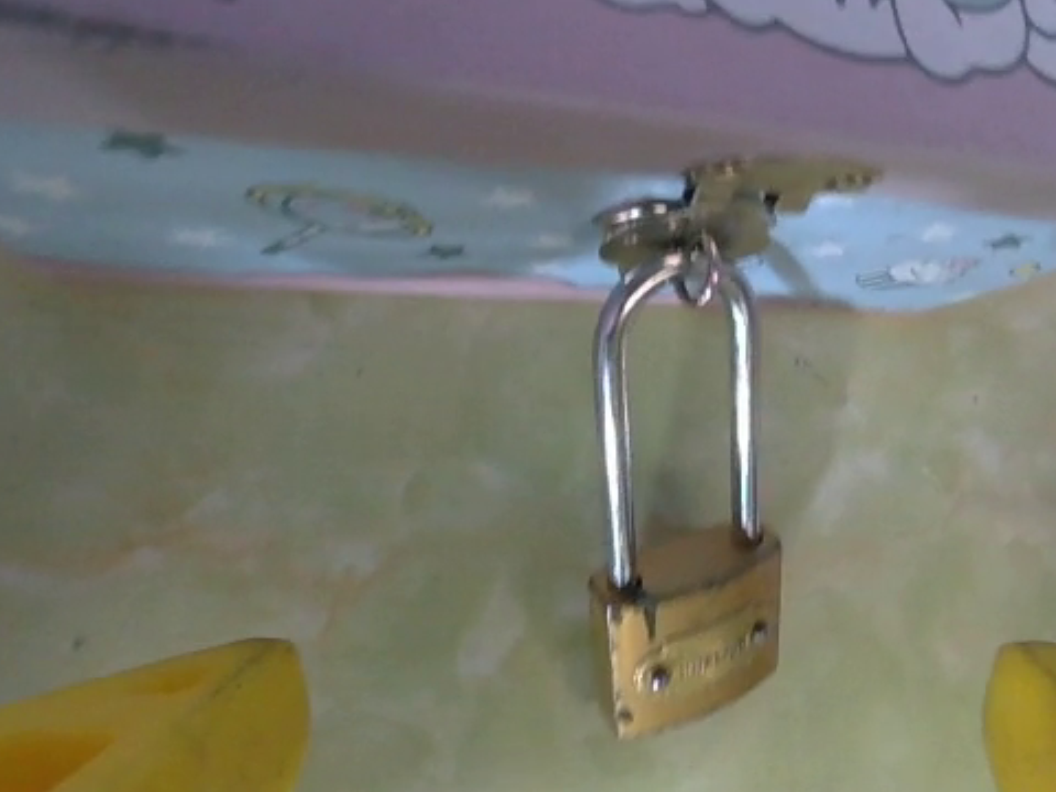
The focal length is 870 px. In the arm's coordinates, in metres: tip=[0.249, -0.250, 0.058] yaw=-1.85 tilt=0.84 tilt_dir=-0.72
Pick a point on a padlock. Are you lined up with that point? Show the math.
Padlock: at (683, 636)
Spot straight below the gripper: (519, 608)
Gap right in the image: about 0.019 m
Gap up in the image: about -0.003 m
Image right, in the arm's axes = (cos(yaw), sin(yaw)) = (cos(-1.85), sin(-1.85)) = (-0.276, -0.961)
Image up, in the arm's axes = (-sin(yaw), cos(yaw)) = (0.961, -0.276)
Move = gap right * image right + gap up * image up = 0.019 * (-0.276, -0.961) + (-0.003) * (0.961, -0.276) = (-0.008, -0.017) m
New position = tip + move = (0.249, -0.250) + (-0.008, -0.017) = (0.241, -0.267) m
Length of the move = sqrt((-0.008)^2 + (-0.017)^2) = 0.019 m
Lined up (within 0.02 m)? 0.019 < 0.02, so yes
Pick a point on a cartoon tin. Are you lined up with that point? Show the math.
Cartoon tin: at (592, 53)
Spot straight below the gripper: (519, 608)
Gap right in the image: about -0.020 m (as if seen from straight overhead; perspective puts the point's pixel right of the landing spot)
Gap up in the image: about 0.047 m
Image right, in the arm's axes = (cos(yaw), sin(yaw)) = (cos(-1.85), sin(-1.85)) = (-0.276, -0.961)
Image up, in the arm's axes = (-sin(yaw), cos(yaw)) = (0.961, -0.276)
Move = gap right * image right + gap up * image up = -0.020 * (-0.276, -0.961) + 0.047 * (0.961, -0.276) = (0.051, 0.006) m
New position = tip + move = (0.249, -0.250) + (0.051, 0.006) = (0.300, -0.244) m
Length of the move = sqrt(0.051^2 + 0.006^2) = 0.051 m
Lined up (within 0.02 m)? 0.051 >= 0.02, so no
